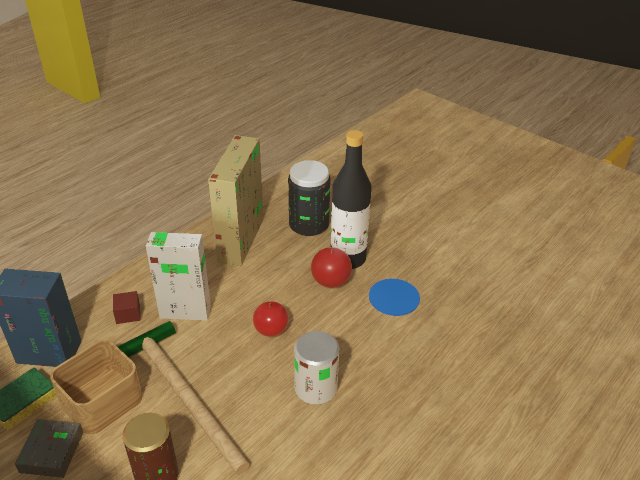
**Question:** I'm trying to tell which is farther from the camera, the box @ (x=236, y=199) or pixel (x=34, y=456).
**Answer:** The more distant is the box @ (x=236, y=199).

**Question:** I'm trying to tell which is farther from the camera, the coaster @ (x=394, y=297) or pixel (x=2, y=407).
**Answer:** The more distant is the coaster @ (x=394, y=297).

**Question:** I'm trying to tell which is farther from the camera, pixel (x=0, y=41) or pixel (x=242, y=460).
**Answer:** The more distant is pixel (x=0, y=41).

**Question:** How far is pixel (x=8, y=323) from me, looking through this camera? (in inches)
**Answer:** It's roughly 45.7 inches from the lens.

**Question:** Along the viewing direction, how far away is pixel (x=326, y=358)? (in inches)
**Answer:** Its depth is about 43.6 inches.

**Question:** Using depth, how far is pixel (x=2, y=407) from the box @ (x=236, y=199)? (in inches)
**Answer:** I get 21.2 inches.

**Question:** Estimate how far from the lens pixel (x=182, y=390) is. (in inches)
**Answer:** Maybe 45.7 inches.

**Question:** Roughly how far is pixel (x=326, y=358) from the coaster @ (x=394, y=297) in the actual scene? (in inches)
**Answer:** approx 11.9 inches

